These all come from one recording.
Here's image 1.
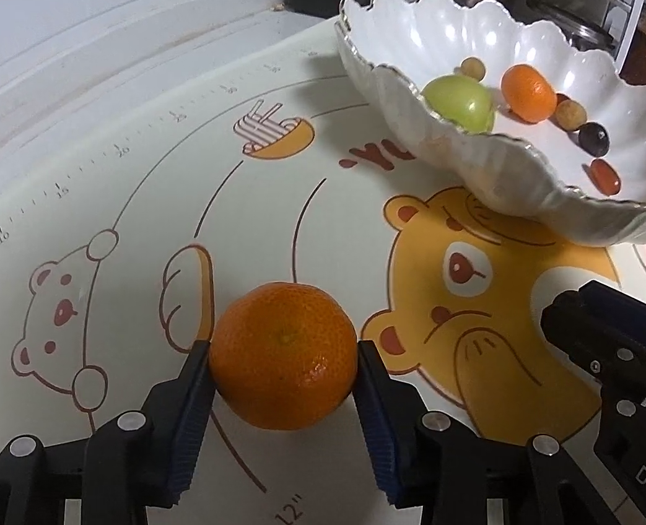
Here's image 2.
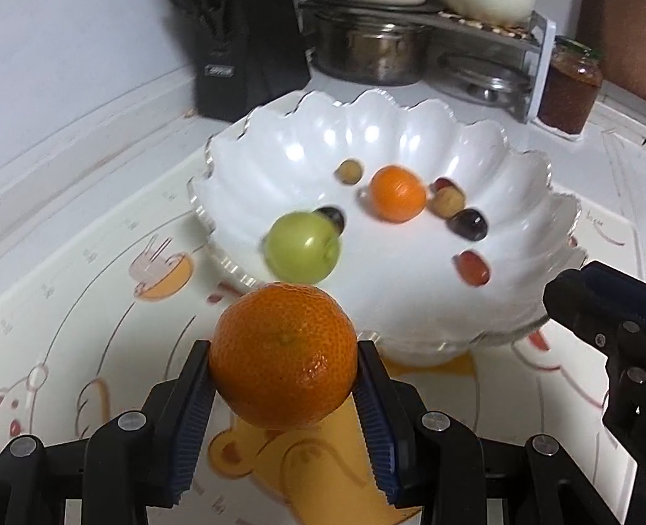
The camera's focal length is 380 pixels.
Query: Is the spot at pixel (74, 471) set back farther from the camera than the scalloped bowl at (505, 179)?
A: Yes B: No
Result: B: No
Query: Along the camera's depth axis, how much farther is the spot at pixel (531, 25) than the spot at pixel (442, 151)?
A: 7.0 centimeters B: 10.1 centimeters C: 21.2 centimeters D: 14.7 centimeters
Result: B: 10.1 centimeters
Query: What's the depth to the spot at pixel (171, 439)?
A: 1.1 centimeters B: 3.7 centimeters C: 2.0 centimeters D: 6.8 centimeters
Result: D: 6.8 centimeters
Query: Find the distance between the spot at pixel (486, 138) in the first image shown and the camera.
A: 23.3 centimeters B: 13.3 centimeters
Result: B: 13.3 centimeters
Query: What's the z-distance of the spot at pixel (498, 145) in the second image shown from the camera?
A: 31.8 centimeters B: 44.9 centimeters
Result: A: 31.8 centimeters
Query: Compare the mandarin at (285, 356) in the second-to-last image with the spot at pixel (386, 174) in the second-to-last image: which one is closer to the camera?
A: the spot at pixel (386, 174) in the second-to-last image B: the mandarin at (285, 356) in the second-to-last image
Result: B: the mandarin at (285, 356) in the second-to-last image
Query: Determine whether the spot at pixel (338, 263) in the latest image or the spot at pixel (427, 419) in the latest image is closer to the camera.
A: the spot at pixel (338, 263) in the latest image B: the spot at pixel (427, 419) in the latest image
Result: B: the spot at pixel (427, 419) in the latest image
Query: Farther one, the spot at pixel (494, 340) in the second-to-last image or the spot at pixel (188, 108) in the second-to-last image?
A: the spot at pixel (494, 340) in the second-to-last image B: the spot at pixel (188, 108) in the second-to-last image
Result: B: the spot at pixel (188, 108) in the second-to-last image
